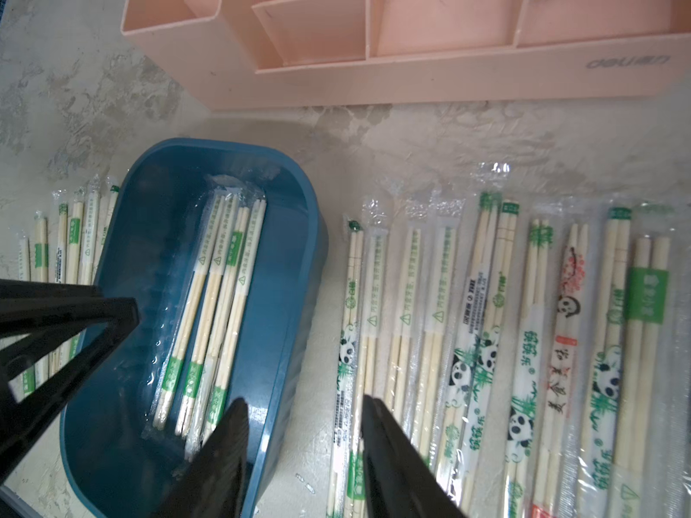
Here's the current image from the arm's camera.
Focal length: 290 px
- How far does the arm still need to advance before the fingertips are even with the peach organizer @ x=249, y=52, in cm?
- 17.4 cm.
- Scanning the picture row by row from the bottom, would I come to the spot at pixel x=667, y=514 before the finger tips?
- Yes.
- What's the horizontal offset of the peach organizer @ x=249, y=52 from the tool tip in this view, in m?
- 0.041 m to the left.
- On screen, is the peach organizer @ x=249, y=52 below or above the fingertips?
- Above.
